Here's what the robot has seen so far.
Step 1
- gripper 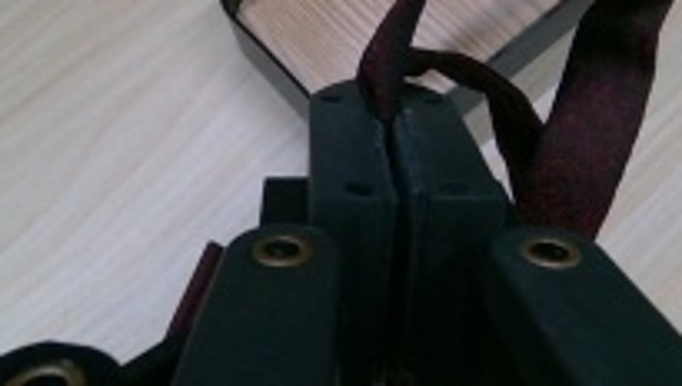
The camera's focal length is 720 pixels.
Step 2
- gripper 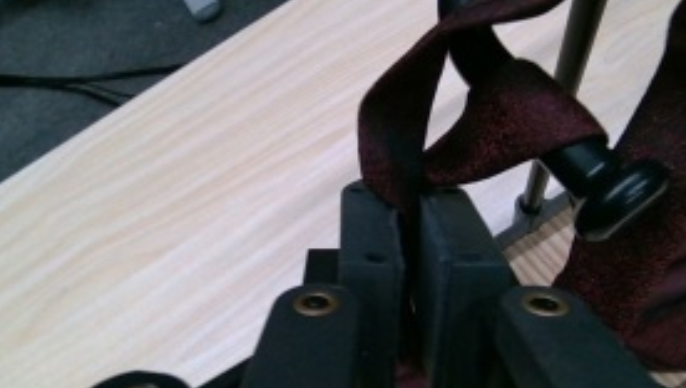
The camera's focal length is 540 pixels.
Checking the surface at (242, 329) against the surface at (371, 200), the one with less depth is the surface at (371, 200).
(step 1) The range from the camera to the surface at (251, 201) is 27 cm.
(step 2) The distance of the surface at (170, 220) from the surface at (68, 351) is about 9 cm.
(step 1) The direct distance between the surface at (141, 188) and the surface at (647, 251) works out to 19 cm.
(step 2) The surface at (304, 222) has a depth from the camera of 29 cm.
